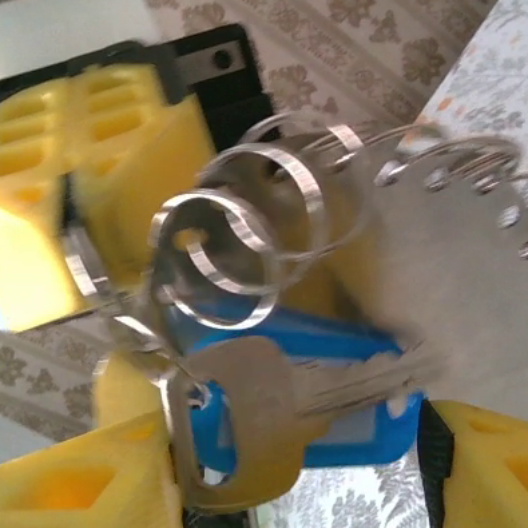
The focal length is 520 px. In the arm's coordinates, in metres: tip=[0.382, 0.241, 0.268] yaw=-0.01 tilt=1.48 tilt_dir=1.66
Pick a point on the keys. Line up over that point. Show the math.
Keys: pixel (301, 396)
Spot straight below the gripper: (311, 427)
Error right in the picture ≈ 0.005 m
Error up in the picture ≈ 0.001 m
Picture right, in the arm's axes = (cos(yaw), sin(yaw)) = (cos(-0.01), sin(-0.01)) = (1.000, -0.010)
Picture up, in the arm's axes = (-sin(yaw), cos(yaw)) = (0.010, 1.000)
Move = error right * picture right + error up * picture up = 0.005 * (1.000, -0.010) + 0.001 * (0.010, 1.000) = (0.005, 0.001) m
Goal = tip + move = (0.382, 0.241) + (0.005, 0.001) = (0.387, 0.242) m
Length of the move = sqrt(0.005^2 + 0.001^2) = 0.005 m
Lined up before the move (within 0.02 m)? 0.005 < 0.02, so yes
